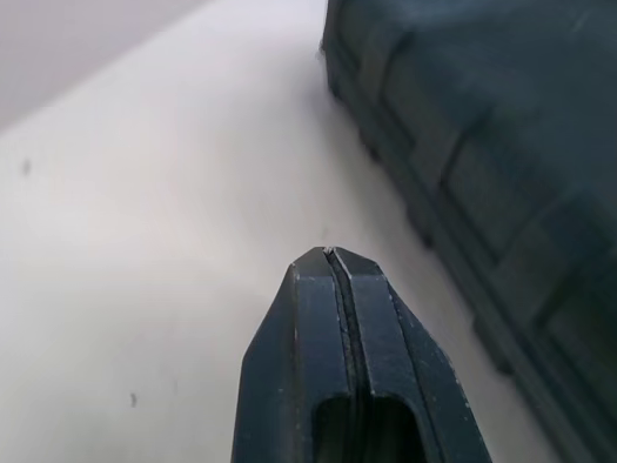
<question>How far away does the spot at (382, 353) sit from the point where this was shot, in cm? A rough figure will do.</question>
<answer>6 centimetres</answer>
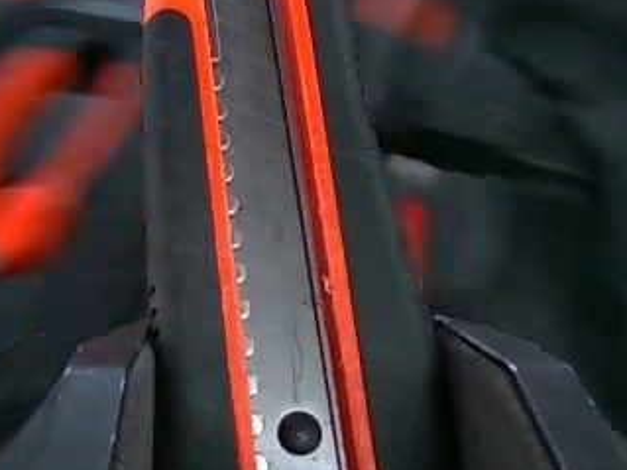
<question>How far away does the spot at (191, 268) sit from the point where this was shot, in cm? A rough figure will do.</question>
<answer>9 centimetres</answer>
